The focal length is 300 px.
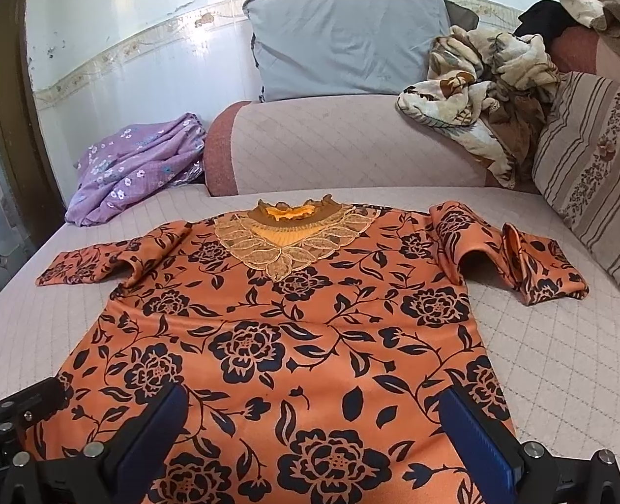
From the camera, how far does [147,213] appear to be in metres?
0.642

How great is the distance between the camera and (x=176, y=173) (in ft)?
2.386

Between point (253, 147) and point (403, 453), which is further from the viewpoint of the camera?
point (253, 147)

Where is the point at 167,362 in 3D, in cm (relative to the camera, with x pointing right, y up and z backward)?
(-14.2, -10.4, -26.2)

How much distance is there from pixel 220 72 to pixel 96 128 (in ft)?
1.902

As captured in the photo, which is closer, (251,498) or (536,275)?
(251,498)

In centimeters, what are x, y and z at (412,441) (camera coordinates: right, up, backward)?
(7.6, -13.7, -18.3)

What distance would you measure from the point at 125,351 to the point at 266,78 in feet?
2.417

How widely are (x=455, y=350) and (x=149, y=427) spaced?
0.848 feet

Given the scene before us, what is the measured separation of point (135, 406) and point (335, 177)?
0.596 metres

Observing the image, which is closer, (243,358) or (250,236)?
(243,358)

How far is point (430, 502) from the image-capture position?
0.139 meters

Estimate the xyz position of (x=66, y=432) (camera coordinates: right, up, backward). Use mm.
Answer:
(-244, -166, -186)

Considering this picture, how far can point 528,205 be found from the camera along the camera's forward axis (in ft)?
1.780

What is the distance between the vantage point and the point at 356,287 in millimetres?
355

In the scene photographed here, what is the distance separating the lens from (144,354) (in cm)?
27.1

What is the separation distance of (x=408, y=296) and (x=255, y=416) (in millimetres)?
210

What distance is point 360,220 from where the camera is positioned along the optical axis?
1.601 feet

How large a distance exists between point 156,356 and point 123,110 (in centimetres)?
105.6

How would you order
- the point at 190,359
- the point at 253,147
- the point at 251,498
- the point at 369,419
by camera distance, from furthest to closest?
the point at 253,147
the point at 190,359
the point at 369,419
the point at 251,498

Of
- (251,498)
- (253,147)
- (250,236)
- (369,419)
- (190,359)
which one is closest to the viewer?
(251,498)

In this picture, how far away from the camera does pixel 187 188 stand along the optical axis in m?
0.743

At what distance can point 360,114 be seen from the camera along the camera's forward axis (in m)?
0.657
